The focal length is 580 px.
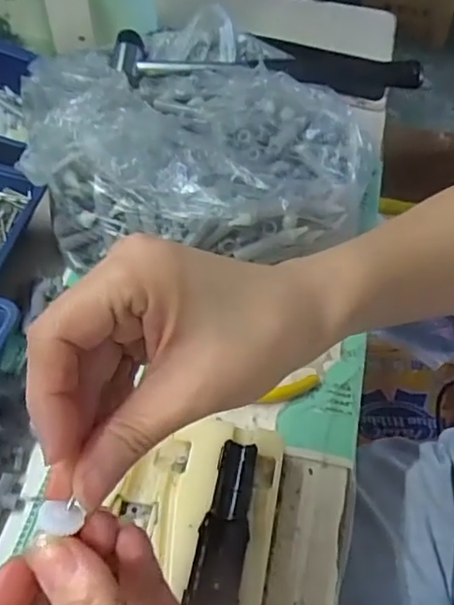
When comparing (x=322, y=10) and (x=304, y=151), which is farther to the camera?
(x=322, y=10)

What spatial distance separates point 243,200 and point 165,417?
0.19 m

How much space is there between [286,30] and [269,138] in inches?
15.51

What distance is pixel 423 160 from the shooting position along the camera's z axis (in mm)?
961

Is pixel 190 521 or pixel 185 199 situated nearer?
pixel 190 521

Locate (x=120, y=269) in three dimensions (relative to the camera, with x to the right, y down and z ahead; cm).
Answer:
(-3.3, -1.0, 18.3)

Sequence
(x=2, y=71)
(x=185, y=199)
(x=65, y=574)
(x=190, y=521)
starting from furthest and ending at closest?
1. (x=2, y=71)
2. (x=185, y=199)
3. (x=190, y=521)
4. (x=65, y=574)

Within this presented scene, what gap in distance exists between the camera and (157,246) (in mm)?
191

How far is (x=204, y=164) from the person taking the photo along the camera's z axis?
35.3 cm

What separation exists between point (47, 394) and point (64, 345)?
15 millimetres

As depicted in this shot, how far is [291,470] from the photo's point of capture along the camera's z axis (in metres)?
0.33

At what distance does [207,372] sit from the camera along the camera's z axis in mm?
193

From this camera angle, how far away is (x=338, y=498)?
31.9 centimetres

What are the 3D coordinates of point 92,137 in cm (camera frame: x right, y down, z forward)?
(-8.0, -9.8, 35.1)

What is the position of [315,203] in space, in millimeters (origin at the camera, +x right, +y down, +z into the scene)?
(57, -64, 369)

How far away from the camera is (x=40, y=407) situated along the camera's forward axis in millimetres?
177

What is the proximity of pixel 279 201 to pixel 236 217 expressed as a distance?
0.090 feet

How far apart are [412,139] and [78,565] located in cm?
92.0

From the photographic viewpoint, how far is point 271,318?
20.1 cm

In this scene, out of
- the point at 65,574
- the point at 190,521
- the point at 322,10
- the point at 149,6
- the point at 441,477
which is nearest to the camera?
the point at 65,574

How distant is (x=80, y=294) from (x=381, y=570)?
28.3 cm

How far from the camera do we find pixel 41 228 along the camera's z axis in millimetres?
430
